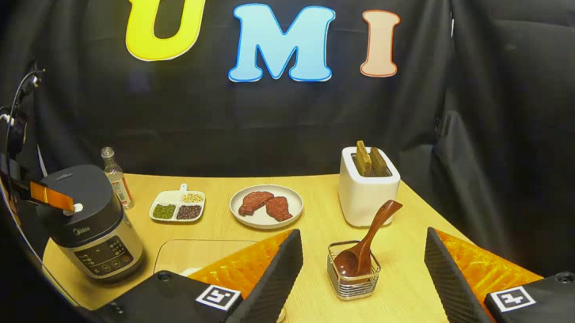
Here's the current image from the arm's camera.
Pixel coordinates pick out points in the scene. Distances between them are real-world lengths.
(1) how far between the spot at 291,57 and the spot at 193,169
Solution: about 0.575 meters
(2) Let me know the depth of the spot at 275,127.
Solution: about 0.901 meters
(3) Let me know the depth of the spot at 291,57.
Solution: about 0.810 meters
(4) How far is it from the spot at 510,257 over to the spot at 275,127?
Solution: about 1.123 meters
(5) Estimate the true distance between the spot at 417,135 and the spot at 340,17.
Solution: about 0.666 meters
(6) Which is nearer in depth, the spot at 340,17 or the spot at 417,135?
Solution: the spot at 340,17
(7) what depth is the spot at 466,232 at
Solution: about 0.846 meters
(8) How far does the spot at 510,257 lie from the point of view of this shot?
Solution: about 0.666 meters
